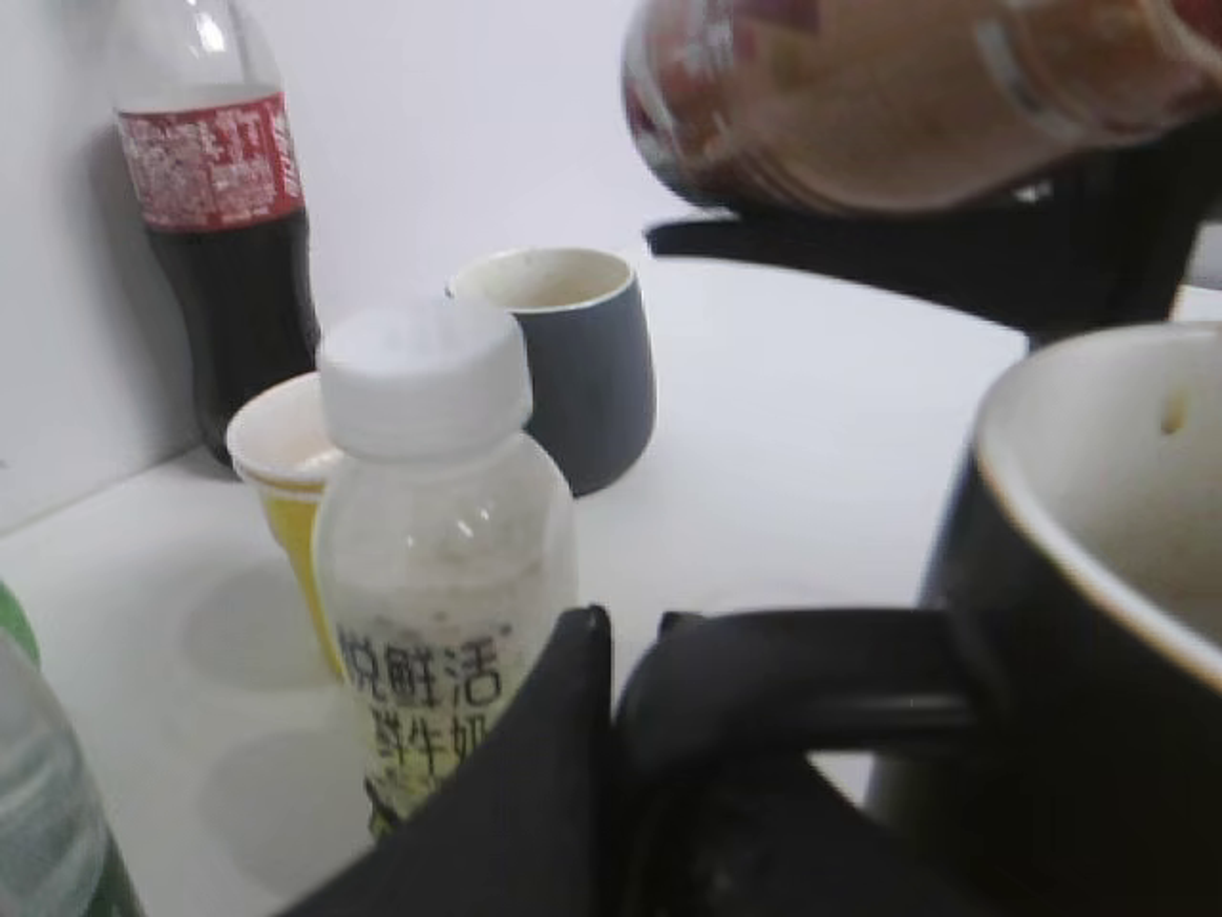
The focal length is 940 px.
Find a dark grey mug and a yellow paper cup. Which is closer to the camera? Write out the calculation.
Dark grey mug: at (608, 411), depth ≈ 38.1 cm
Yellow paper cup: at (281, 449), depth ≈ 28.0 cm
Compare the depths: 28.0 < 38.1
Closer to the camera: yellow paper cup
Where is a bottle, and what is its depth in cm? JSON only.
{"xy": [205, 138], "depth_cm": 35.2}
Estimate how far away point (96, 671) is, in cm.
31.1
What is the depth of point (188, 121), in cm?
34.9
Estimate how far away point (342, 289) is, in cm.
49.1
